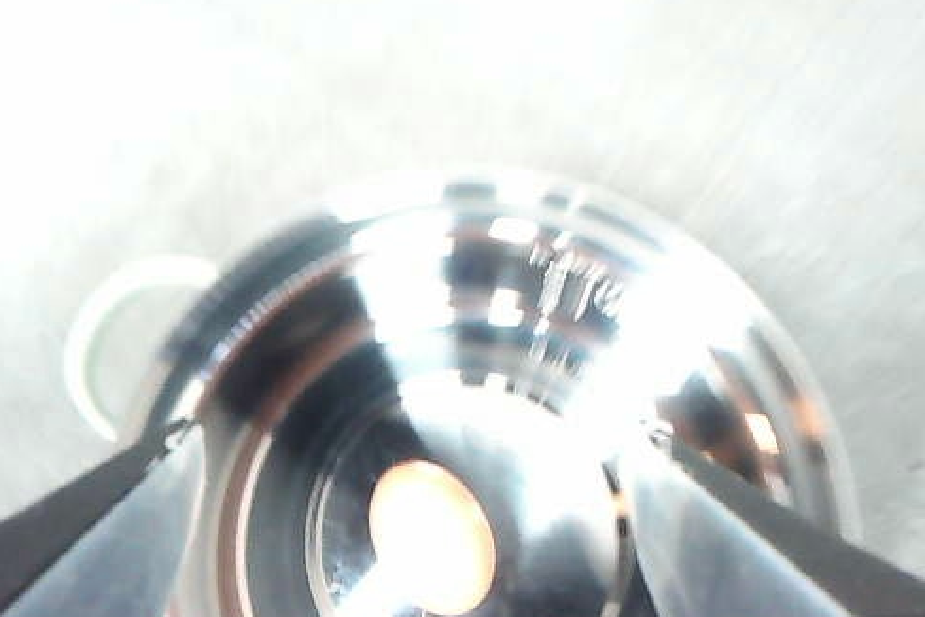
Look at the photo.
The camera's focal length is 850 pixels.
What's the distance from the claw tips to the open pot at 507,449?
0.243 m
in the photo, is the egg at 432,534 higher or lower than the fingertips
lower
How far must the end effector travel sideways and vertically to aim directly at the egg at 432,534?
right by 0.003 m, then down by 0.162 m
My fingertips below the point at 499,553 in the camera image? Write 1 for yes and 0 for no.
0
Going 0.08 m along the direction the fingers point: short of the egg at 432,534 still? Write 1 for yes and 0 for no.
1
